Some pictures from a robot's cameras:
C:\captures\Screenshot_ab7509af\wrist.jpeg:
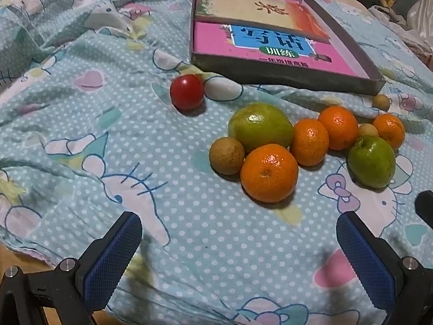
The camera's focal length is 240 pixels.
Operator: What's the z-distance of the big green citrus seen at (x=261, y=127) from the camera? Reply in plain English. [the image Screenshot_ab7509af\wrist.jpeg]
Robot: I'd say 170 millimetres.
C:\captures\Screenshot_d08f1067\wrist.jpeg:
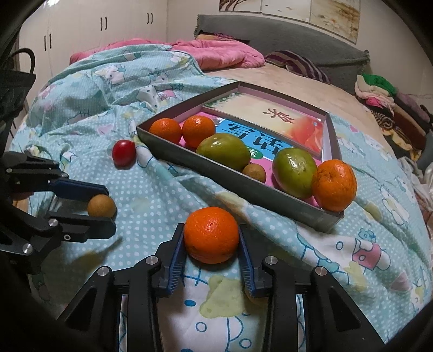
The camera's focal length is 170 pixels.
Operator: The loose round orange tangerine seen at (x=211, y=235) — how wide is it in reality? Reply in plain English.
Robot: It measures about 35 millimetres.
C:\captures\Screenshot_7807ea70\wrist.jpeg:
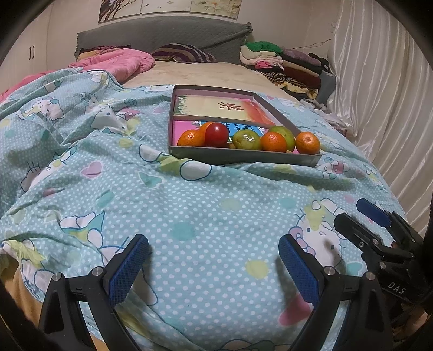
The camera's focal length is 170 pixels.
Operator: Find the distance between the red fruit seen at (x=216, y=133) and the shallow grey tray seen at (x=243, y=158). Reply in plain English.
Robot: Just about 43 millimetres.
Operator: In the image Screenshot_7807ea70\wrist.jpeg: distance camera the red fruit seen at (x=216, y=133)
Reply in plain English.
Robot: 179 millimetres, roughly.
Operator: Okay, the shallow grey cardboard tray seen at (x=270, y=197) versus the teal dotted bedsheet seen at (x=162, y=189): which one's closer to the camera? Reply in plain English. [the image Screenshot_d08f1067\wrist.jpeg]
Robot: The shallow grey cardboard tray is nearer.
